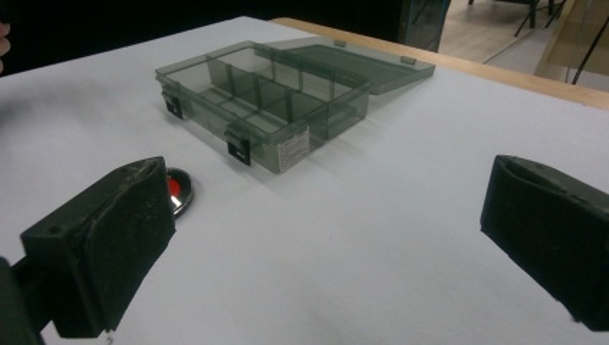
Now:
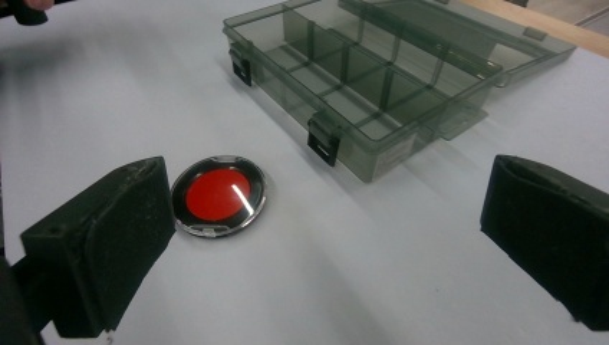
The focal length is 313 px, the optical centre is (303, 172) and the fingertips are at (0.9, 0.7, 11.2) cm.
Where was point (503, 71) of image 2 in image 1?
[373, 82]
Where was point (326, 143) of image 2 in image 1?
[239, 145]
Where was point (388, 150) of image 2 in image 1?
[285, 142]
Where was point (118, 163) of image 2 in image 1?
[62, 189]
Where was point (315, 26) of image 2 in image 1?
[232, 67]
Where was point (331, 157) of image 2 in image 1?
[246, 158]
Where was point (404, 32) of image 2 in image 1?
[303, 65]
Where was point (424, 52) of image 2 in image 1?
[319, 78]
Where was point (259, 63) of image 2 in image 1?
[187, 99]
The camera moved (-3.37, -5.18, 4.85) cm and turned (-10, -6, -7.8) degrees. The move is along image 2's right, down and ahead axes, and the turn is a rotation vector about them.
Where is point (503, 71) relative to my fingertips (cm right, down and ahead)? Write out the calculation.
In image 1: (373, 82)
Lens distortion: small
Without the rotation = (373, 82) rotated by (10, 6, 7.8) degrees = (431, 29)
Disparity in x = 431 - 503 = -72 px
Pixels from centre = 431 - 303 = 128 px
Depth = (focal length × move right - pixels from centre × move ahead) / disparity = (313 × (-3.37) - 128 × 4.85) / (-72) = (-1054.81 - 620.8) / (-72) = -1675.61 / (-72) = 23.3 cm
Right of the camera = (x - centre x) × depth / focal length = (503 - 303) × 23.3 / 313 = 14.9 cm
Down from the camera = (y - centre y) × depth / focal length = (71 - 172) × 23.3 / 313 = -7.5 cm
From the fingertips = (right, down, depth) - fingertips = (14.9, -7.5, 23.3) - (0.9, 0.7, 11.2) = (14.0, -8.2, 12.1) cm
If I closed now, would that point be between the fingertips? no
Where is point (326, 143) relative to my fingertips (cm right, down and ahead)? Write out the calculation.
In image 1: (239, 145)
Lens distortion: small
Without the rotation = (239, 145) rotated by (10, 6, 7.8) degrees = (279, 83)
Disparity in y = 83 - 143 = -60 px
Pixels from centre = 83 - 172 = -89 px
Depth = (focal length × move down - pixels from centre × move ahead) / disparity = (313 × (-5.18) - (-89) × 4.85) / (-60) = (-1621.34 - (-431.65)) / (-60) = -1189.69 / (-60) = 19.8 cm
Right of the camera = (x - centre x) × depth / focal length = (326 - 303) × 19.8 / 313 = 1.5 cm
Down from the camera = (y - centre y) × depth / focal length = (143 - 172) × 19.8 / 313 = -1.8 cm
From the fingertips = (right, down, depth) - fingertips = (1.5, -1.8, 19.8) - (0.9, 0.7, 11.2) = (0.6, -2.5, 8.6) cm
If I closed now, would that point be between the fingertips? no
